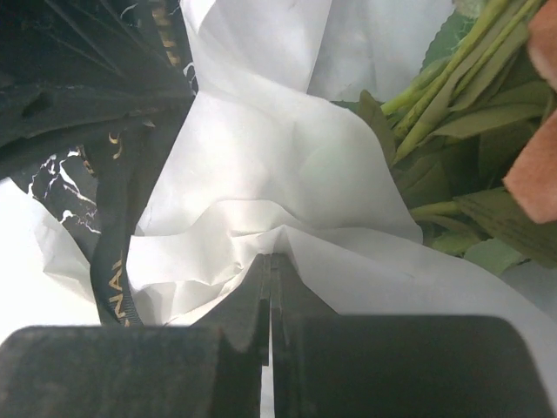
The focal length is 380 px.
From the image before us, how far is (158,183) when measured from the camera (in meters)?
0.143

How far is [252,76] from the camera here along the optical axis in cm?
12.2

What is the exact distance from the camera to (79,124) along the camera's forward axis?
124mm

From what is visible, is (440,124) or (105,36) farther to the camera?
(105,36)

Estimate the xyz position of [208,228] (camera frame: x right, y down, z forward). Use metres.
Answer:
(-0.026, 0.007, 0.140)

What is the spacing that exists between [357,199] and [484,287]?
0.043 meters

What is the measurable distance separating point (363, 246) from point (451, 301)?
0.028m

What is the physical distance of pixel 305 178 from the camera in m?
0.120

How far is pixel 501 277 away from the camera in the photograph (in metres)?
0.112

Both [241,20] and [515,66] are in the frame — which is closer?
[515,66]

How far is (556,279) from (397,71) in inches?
3.11

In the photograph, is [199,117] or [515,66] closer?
[515,66]

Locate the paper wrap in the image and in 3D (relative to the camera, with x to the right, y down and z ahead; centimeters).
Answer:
[282,166], at (0.1, -1.4, 12.4)

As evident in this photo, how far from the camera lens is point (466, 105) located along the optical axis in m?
0.106

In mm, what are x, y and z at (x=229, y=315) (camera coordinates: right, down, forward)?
(-11, 24, 84)

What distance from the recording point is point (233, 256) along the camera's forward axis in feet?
0.462

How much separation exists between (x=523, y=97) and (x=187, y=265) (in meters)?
0.119

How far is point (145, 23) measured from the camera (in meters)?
0.173
